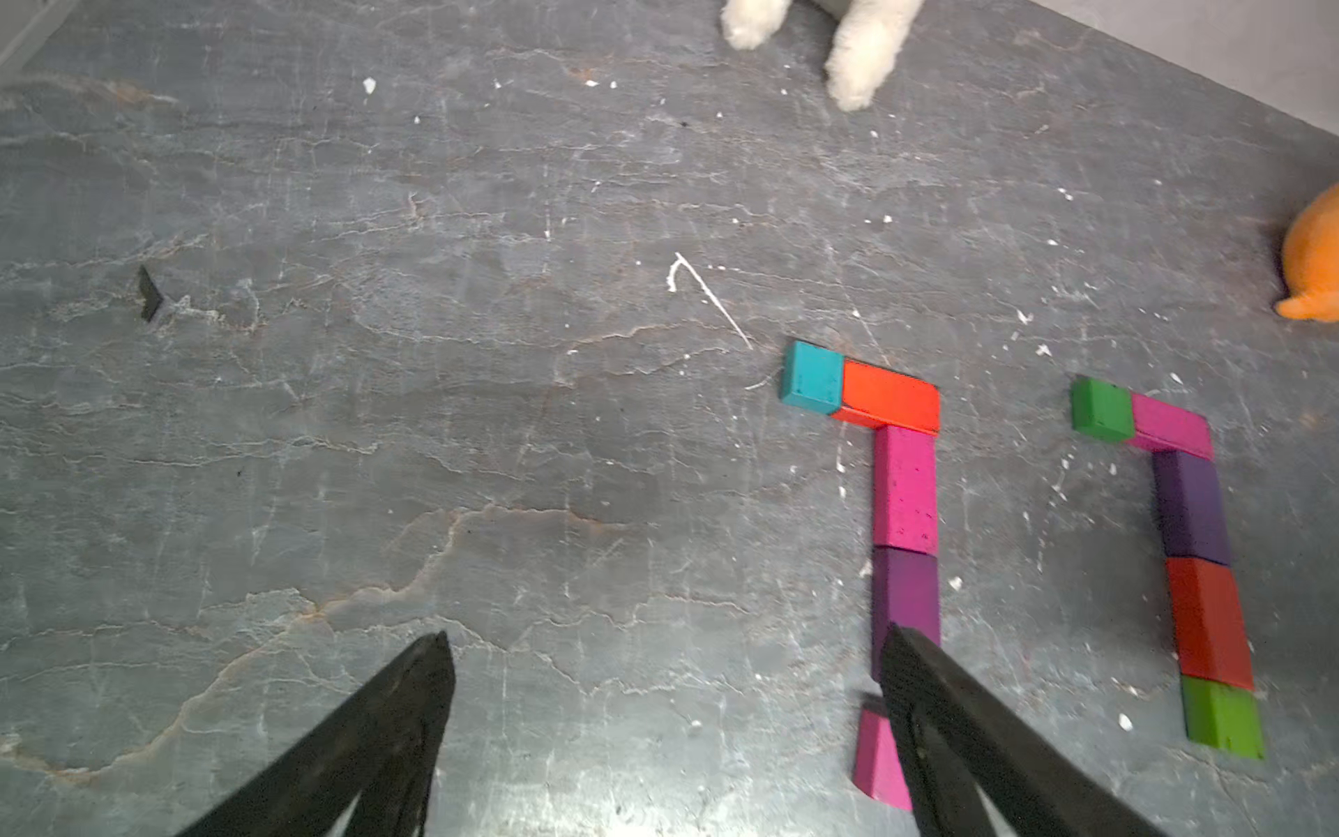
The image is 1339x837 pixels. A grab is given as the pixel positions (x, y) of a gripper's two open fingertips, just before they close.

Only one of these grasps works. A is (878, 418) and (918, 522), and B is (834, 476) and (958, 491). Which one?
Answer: B

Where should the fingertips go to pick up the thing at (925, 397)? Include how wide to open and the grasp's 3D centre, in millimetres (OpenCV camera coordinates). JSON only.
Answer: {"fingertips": [[856, 487], [938, 506]], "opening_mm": 50, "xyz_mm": [128, 50, 260]}

